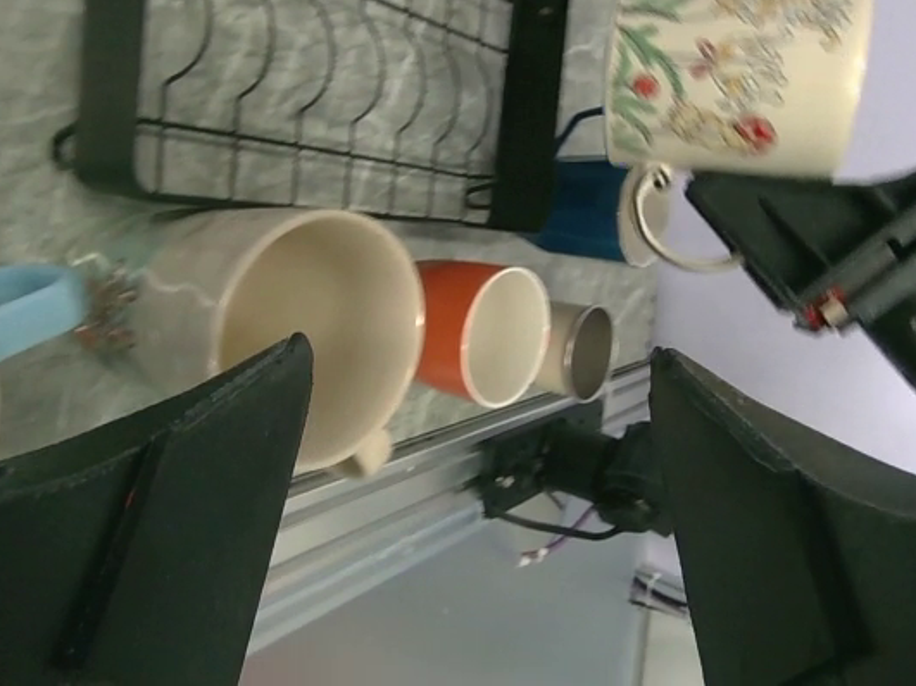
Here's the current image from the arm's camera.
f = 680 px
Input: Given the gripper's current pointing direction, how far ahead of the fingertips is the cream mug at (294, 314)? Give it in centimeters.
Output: approx. 9.5 cm
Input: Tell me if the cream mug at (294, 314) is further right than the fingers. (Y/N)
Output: N
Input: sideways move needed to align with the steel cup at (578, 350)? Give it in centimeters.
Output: right 6.2 cm
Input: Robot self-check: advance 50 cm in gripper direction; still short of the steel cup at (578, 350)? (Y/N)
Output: N
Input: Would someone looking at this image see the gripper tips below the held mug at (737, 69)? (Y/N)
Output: Y
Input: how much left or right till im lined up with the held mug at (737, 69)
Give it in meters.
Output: right 0.106 m
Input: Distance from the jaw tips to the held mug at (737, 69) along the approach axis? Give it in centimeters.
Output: approx. 18.0 cm
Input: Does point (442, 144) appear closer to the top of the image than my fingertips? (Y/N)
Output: Y
